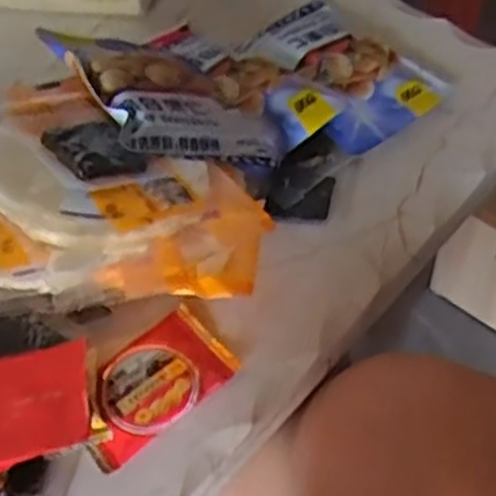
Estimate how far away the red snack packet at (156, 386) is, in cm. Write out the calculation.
Endpoints: (90, 453), (227, 343)
True size ≈ 8.4 cm
Size in the image = √((227 - 90)² + (453 - 343)²) = 176 px
Focal length ≈ 780 px
Distance from the camera = focal length × true size / size in the image = 780 × 8.4 / 176 = 37.2 cm
